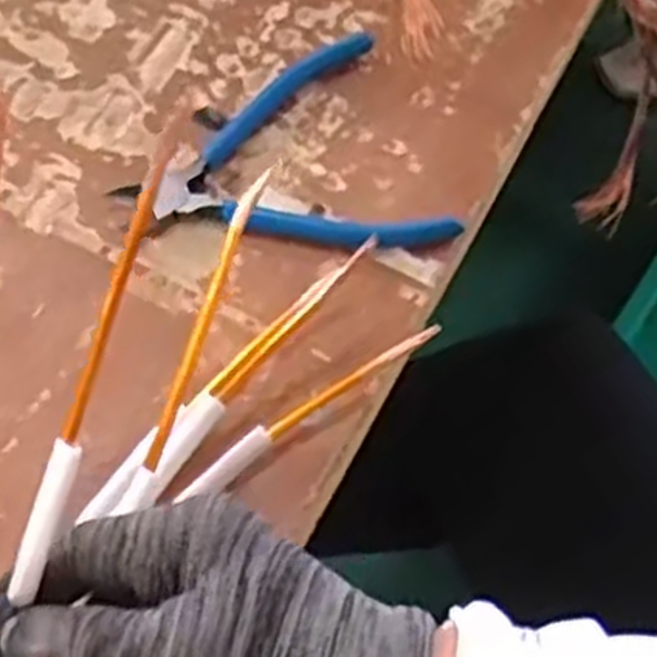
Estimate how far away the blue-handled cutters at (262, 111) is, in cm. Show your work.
Edge pixels: (155, 221), (462, 223)
Physical size ≈ 14.0 cm
Apparent size = √((462 − 155)² + (223 − 221)²) = 307 px
Focal length ≈ 1060 px
Depth = focal length × physical size / apparent size = 1060 × 14.0 / 307 = 48.3 cm
